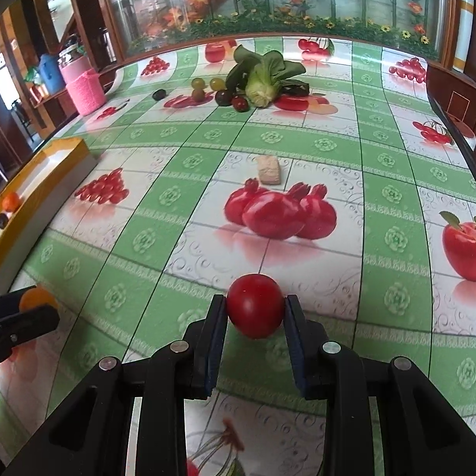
A graduated filter darkens the photo progressively toward its top edge. Which of the leafy vegetable at x=259, y=75 or the red round fruit at x=255, y=302 gets darkened more?
Answer: the leafy vegetable
If a photographer sorted just the red round fruit at x=255, y=302 and the leafy vegetable at x=259, y=75 into near and far layers, would the leafy vegetable at x=259, y=75 go in the background or the foreground?
Answer: the background
